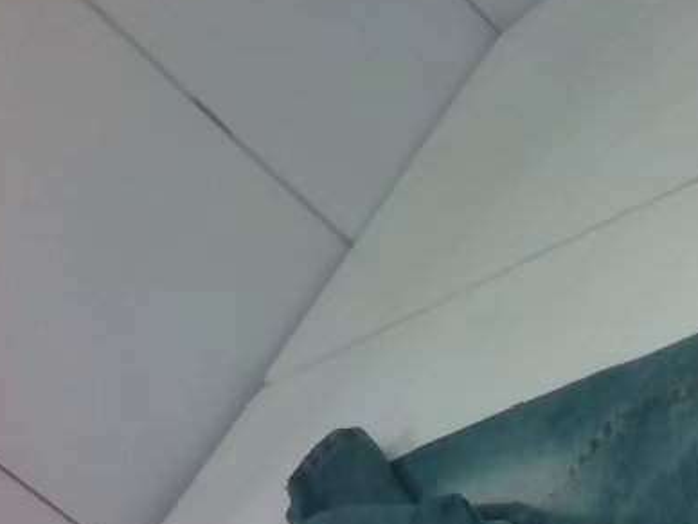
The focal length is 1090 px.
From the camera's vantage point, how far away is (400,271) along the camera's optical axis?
94.1 cm

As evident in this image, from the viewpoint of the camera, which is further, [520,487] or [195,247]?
[195,247]

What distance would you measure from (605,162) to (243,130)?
47.7 cm

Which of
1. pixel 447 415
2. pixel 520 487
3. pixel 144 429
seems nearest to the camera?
pixel 520 487

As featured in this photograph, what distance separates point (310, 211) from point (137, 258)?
19.4 cm

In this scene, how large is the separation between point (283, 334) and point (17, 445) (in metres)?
0.27

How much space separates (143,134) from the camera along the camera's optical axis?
41.40 inches

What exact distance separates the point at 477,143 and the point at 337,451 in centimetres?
48.9

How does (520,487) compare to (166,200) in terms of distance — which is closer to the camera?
(520,487)

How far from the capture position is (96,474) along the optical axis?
96.7cm

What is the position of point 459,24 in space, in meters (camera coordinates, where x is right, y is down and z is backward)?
(0.131, -0.282, -1.289)

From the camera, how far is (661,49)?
804 millimetres

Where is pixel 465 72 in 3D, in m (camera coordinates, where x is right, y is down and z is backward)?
(0.137, -0.223, -1.278)

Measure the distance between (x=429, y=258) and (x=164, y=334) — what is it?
0.28 meters

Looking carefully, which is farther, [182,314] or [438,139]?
[438,139]

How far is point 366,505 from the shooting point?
54.1 centimetres

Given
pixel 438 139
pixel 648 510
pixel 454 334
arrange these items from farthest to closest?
pixel 438 139 → pixel 454 334 → pixel 648 510

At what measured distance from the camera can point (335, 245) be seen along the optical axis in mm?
1137

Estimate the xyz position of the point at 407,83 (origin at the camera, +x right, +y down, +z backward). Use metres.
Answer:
(0.066, -0.201, -1.229)

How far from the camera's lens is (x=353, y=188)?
3.813 ft

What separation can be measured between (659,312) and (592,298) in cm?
7.4

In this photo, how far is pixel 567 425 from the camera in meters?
0.50

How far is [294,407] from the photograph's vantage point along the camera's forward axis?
0.90m
